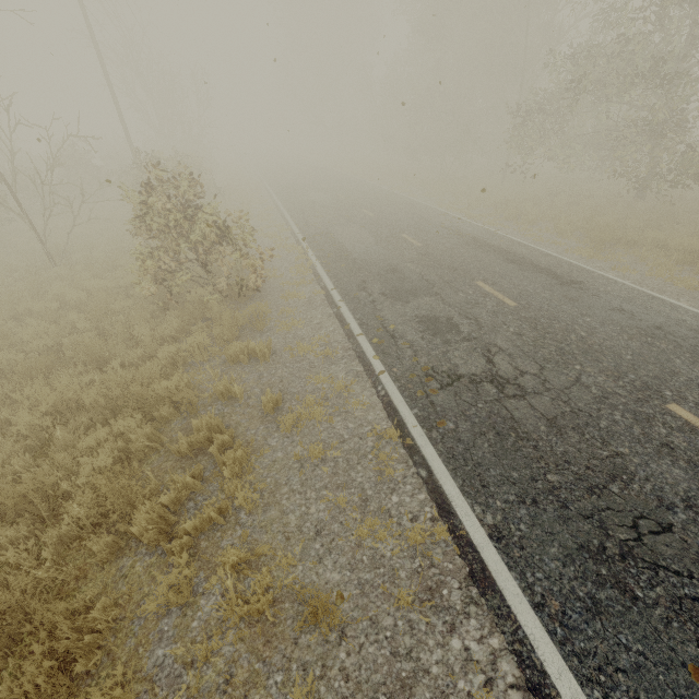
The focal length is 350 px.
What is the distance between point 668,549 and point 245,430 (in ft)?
17.1

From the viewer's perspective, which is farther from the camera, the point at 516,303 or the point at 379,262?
the point at 379,262

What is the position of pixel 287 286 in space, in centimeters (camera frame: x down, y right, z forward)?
(-183, -180, 1018)

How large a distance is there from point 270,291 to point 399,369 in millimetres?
5261

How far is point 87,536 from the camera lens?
426 cm

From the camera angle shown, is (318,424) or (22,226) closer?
(318,424)

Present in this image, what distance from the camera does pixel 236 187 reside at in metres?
23.9

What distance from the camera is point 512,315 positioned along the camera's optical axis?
7566 mm

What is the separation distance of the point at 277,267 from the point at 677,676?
37.7 feet

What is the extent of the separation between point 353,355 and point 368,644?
180 inches

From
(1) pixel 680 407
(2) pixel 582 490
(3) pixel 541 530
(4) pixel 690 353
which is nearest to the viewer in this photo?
(3) pixel 541 530

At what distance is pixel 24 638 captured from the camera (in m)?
3.46

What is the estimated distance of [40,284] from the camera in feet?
35.9

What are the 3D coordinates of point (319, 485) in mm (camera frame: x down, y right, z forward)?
(1771, -391, 4551)

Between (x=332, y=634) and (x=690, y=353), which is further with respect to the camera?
(x=690, y=353)

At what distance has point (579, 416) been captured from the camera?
500 centimetres

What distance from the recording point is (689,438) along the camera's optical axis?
4.57 m

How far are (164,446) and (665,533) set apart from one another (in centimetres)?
634

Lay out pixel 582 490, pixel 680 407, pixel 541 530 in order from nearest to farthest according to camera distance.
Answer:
pixel 541 530 < pixel 582 490 < pixel 680 407

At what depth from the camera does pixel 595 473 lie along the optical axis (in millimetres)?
4230

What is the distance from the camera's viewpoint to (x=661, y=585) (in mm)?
3227
